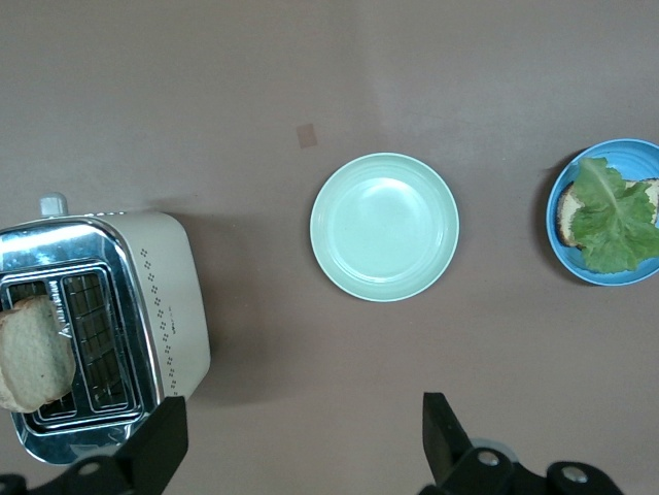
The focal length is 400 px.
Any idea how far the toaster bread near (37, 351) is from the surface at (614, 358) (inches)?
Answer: ~28.7 inches
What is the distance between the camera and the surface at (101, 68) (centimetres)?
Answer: Looks like 52.6 centimetres.
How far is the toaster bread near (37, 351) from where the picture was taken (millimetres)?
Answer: Close to 374 millimetres.
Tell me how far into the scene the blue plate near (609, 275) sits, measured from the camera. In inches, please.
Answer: The depth is 21.7 inches.
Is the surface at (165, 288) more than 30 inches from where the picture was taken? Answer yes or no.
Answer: No
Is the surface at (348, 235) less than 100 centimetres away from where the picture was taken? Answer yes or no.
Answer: Yes
